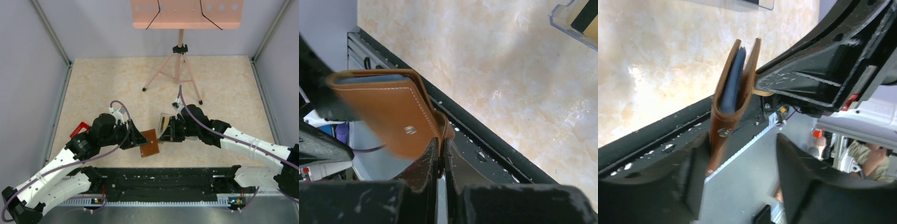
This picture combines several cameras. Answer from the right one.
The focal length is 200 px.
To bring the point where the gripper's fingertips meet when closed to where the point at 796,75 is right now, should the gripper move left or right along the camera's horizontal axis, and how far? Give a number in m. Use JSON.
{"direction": "right", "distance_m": 0.051}

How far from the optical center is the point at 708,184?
1.332 feet

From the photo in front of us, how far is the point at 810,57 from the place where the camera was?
0.590 ft

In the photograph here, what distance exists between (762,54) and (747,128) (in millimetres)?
174

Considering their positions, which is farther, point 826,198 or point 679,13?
point 679,13

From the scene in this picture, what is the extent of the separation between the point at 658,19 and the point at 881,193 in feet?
0.969

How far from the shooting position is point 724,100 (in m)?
0.125

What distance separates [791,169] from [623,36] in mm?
242

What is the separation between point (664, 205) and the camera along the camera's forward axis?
0.073 meters

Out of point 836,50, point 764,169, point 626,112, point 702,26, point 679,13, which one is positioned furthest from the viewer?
point 764,169

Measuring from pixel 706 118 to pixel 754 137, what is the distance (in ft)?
0.558

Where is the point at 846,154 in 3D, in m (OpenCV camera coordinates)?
(0.690, 0.295, 1.426)

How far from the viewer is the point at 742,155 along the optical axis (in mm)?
481

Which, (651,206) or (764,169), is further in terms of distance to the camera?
(764,169)

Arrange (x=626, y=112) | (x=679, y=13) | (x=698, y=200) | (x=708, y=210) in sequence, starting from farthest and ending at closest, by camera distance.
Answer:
(x=708, y=210), (x=679, y=13), (x=626, y=112), (x=698, y=200)

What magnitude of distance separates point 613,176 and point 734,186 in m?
0.288

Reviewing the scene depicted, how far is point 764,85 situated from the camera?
192mm

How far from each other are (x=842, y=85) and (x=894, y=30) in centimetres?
5.6

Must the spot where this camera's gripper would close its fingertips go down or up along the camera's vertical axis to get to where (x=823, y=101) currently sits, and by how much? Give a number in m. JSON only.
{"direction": "up", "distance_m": 0.029}

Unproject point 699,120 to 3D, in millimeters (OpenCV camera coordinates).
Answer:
(-86, 16, 362)

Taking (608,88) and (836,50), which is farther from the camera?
(608,88)

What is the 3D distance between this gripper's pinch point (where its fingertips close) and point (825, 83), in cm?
10.6

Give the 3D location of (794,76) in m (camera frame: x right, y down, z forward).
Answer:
(0.044, -0.033, 0.190)

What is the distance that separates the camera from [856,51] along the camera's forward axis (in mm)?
173

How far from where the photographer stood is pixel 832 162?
141.6 centimetres

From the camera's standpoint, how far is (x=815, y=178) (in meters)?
0.075

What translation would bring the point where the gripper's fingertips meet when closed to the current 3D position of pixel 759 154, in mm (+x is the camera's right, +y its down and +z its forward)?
(38, 96, 399)
